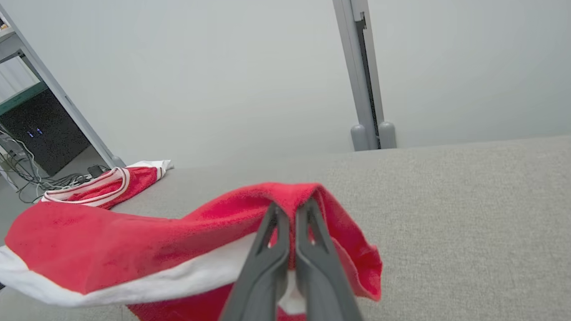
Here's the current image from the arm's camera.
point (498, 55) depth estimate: 62.5 cm
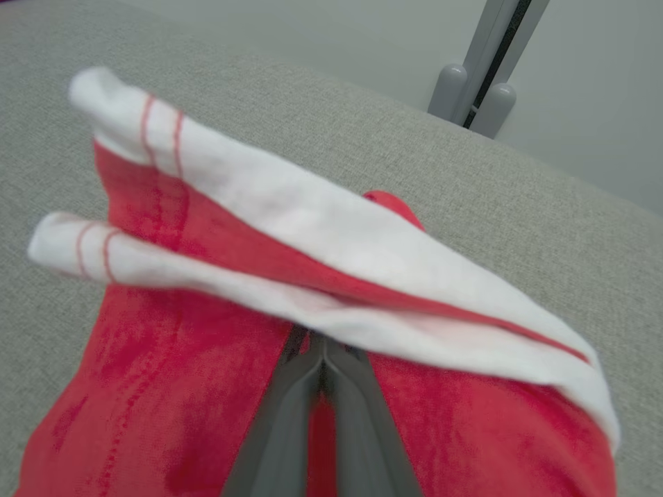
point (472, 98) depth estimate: 53.8 cm
